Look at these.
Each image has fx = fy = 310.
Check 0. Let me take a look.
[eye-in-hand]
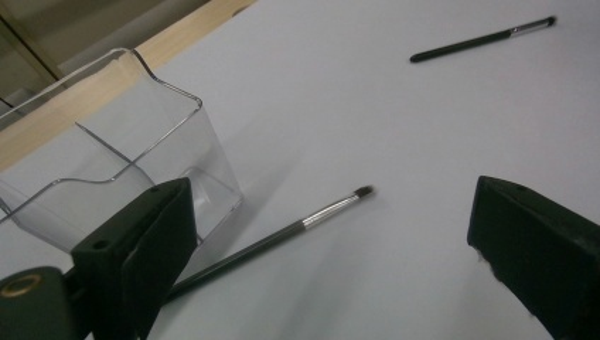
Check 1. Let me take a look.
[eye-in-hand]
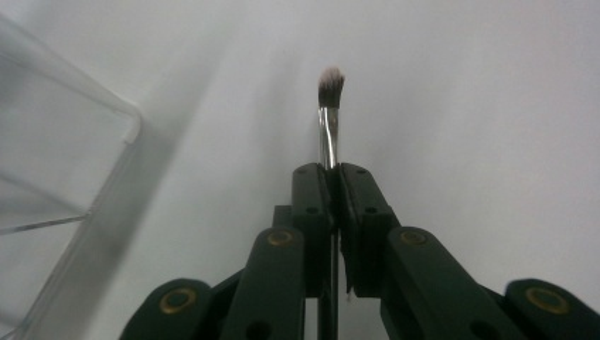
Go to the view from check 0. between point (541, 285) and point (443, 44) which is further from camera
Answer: point (443, 44)
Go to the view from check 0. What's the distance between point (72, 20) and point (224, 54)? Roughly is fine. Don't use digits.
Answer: one hundred twenty-one centimetres
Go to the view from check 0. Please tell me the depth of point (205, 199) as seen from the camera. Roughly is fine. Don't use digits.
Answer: eighteen centimetres
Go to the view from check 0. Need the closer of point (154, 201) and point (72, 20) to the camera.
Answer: point (154, 201)
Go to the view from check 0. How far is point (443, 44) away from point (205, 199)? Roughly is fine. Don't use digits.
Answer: twenty-seven centimetres
